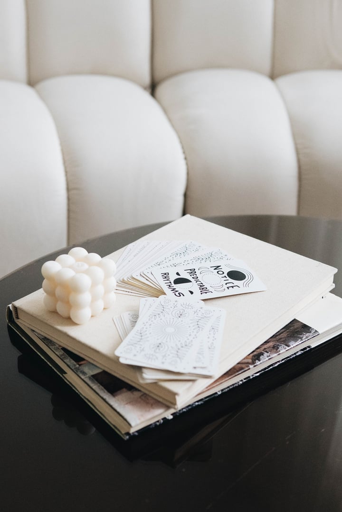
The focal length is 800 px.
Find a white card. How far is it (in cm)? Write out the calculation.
Pixel: (208, 279)
Edge pixels: (157, 280), (259, 278)
Size in the image = sqrt((259 - 157)^2 + (280 - 278)^2) = 102 px
Actual size ≈ 10.4 cm
Distance from the camera = focal length * actual size / size in the image = 800 * 10.4 / 102 = 81.6 cm
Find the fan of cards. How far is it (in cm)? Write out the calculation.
Pixel: (182, 270)
Edge pixels: (116, 266), (261, 281)
Size in the image = sqrt((261 - 116)^2 + (281 - 266)^2) = 146 px
Actual size ≈ 15.2 cm
Distance from the camera = focal length * actual size / size in the image = 800 * 15.2 / 146 = 83.3 cm
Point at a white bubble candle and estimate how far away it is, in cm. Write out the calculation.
Pixel: (78, 284)
Edge pixels: (44, 293), (113, 276)
Size in the image = sqrt((113 - 44)^2 + (293 - 276)^2) = 71 px
Actual size ≈ 6.8 cm
Distance from the camera = focal length * actual size / size in the image = 800 * 6.8 / 71 = 76.6 cm
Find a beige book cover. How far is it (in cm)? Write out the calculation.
Pixel: (240, 309)
Edge pixels: (20, 322), (335, 271)
Size in the image = sqrt((335 - 20)^2 + (322 - 271)^2) = 319 px
Actual size ≈ 31.4 cm
Distance from the camera = focal length * actual size / size in the image = 800 * 31.4 / 319 = 78.7 cm
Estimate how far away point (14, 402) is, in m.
0.74
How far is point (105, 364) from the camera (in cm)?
72.3
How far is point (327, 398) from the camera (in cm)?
74.9
